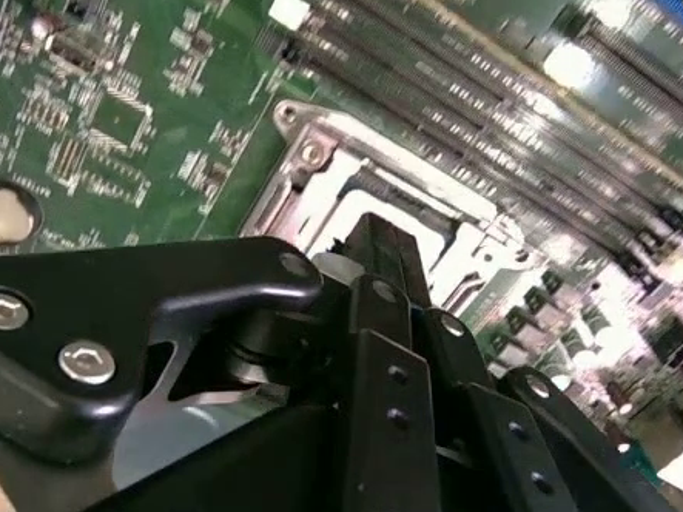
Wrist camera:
Q1. Determine whether the spot at column 447, row 128 is located at a distance greater than 0.1 m from the camera.
A. No
B. Yes
A1. B

Q2. the camera and the spot at column 477, row 162 more than 0.1 m apart?
A. Yes
B. No
A2. A

Q3. Could you work out the distance between the spot at column 662, row 57 and the spot at column 230, row 318?
A. 0.542 m
B. 1.006 m
C. 0.292 m
D. 0.157 m
A3. D

Q4. Between the spot at column 565, row 85 and the spot at column 230, row 318, which is further from where the shot was taken?
A. the spot at column 565, row 85
B. the spot at column 230, row 318
A4. A

Q5. Is the separation between the spot at column 273, row 34 and the camera under 0.3 m?
A. Yes
B. No
A5. A

Q6. Depth estimate for the spot at column 662, row 57, please.
A. 0.186 m
B. 0.111 m
C. 0.066 m
A6. A

Q7. Tell me the distance from the viewpoint to the spot at column 63, row 195.
A. 0.207 m
B. 0.076 m
C. 0.125 m
D. 0.046 m
A7. A

